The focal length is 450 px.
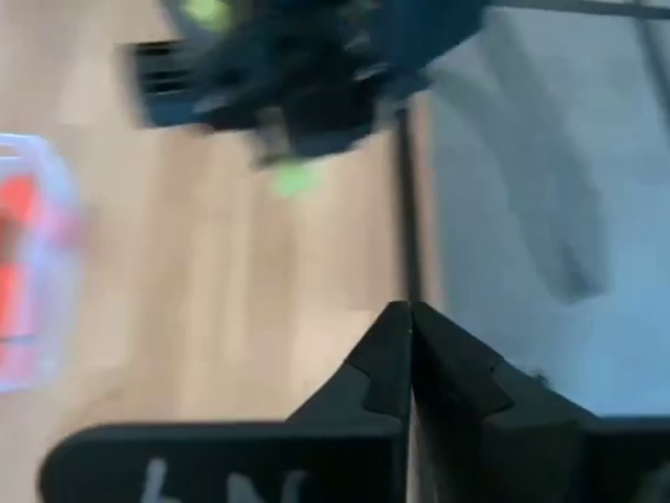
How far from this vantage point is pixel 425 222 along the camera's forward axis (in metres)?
0.447

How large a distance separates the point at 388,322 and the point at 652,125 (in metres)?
1.917

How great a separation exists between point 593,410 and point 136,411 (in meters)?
1.256

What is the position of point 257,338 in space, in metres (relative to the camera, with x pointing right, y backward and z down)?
(-0.068, -0.410, 0.078)

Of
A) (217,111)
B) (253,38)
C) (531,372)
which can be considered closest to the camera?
(253,38)

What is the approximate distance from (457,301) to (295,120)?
1.119 meters

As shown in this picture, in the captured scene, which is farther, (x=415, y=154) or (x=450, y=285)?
(x=450, y=285)

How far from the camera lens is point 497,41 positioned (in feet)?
5.217

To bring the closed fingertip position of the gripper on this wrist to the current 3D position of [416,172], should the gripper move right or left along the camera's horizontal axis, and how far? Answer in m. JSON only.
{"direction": "right", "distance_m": 0.067}

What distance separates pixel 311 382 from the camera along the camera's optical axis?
1.315 feet

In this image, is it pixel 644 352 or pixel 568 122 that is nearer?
pixel 644 352

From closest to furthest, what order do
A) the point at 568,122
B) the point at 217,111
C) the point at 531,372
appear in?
the point at 217,111
the point at 531,372
the point at 568,122

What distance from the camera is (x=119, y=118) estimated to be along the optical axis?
472mm

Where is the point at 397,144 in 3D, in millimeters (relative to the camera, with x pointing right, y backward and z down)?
(68, -484, -116)

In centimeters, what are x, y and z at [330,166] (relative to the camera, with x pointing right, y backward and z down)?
(-0.4, -47.1, -8.8)

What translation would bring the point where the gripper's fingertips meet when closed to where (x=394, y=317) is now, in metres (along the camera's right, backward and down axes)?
(-0.006, 0.016, -0.005)

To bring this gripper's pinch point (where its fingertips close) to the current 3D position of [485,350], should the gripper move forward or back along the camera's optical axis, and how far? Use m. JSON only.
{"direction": "back", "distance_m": 0.031}

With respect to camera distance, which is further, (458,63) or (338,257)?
(458,63)

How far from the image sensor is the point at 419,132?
18.97 inches

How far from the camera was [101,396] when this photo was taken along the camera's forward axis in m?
0.388

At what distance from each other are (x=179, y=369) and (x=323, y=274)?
5.93 inches

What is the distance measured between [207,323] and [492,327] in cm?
102.4

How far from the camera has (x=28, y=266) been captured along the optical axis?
0.351 metres

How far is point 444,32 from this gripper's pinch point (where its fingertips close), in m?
0.140

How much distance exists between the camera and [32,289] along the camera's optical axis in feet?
1.219

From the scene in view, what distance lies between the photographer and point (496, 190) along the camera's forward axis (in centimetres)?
139.1

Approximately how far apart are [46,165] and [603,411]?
139.7 centimetres
